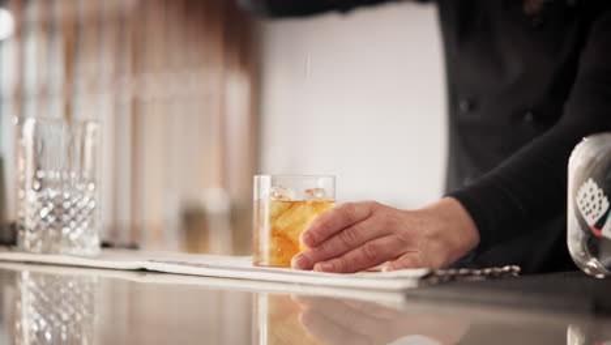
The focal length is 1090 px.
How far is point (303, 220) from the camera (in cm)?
105.3
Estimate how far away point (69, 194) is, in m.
1.185
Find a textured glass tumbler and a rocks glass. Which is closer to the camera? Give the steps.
Textured glass tumbler: at (59, 187), depth: about 118.7 cm
Rocks glass: at (286, 214), depth: about 104.7 cm
Compare the depths: 104.7 < 118.7
Closer: rocks glass
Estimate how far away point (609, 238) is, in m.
0.959
